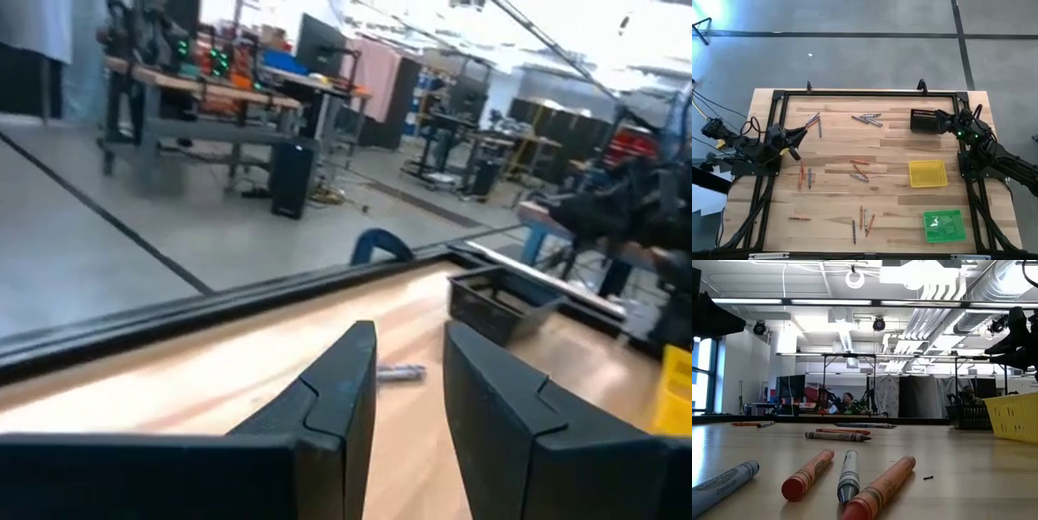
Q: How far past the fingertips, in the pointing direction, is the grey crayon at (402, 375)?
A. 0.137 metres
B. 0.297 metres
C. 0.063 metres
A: B
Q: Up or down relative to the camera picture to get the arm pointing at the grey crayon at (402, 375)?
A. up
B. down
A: B
